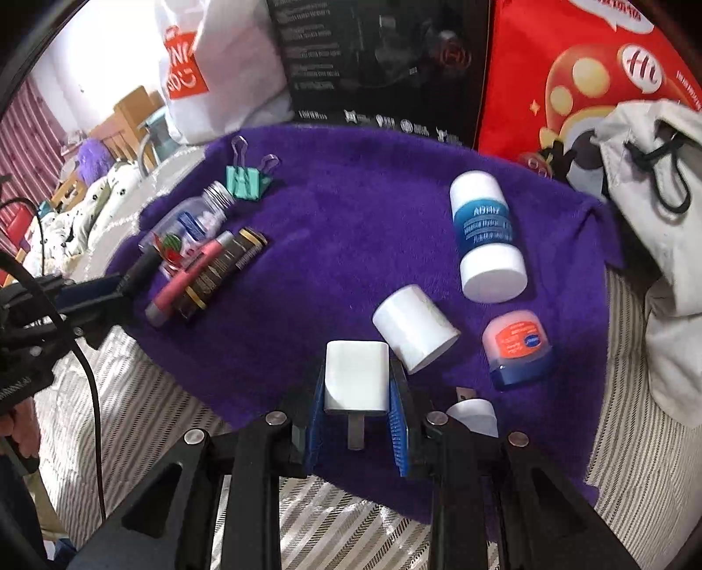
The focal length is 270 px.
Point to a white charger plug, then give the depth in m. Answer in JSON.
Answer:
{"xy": [356, 377], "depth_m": 0.102}

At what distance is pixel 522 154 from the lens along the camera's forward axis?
159 mm

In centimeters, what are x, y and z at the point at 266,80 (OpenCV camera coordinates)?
(-10.1, -24.6, 21.9)

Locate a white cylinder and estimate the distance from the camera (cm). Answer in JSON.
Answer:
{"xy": [415, 327], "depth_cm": 11.2}

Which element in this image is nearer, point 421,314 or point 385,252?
point 421,314

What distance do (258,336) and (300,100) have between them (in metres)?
0.263

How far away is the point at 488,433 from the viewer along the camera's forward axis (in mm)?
90

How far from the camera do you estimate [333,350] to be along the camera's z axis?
0.108 metres

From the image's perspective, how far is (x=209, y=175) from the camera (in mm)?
208

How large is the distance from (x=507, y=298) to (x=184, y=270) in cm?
20.4

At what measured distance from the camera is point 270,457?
0.061m

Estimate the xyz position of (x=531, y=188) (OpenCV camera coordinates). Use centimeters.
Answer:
(12.0, -7.5, 14.5)

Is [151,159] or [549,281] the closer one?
[549,281]

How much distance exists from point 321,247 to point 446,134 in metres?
0.158

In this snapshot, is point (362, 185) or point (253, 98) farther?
point (253, 98)

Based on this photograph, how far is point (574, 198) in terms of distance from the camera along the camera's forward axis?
0.128 meters

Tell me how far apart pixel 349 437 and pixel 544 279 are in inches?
5.69

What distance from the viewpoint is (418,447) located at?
0.067m

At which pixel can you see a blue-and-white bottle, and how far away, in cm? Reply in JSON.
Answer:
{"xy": [487, 233], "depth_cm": 12.2}

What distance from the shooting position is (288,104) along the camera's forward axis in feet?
0.842

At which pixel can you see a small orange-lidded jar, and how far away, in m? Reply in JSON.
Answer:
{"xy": [518, 347], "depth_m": 0.108}

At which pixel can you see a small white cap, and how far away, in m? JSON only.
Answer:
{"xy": [472, 415], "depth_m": 0.096}
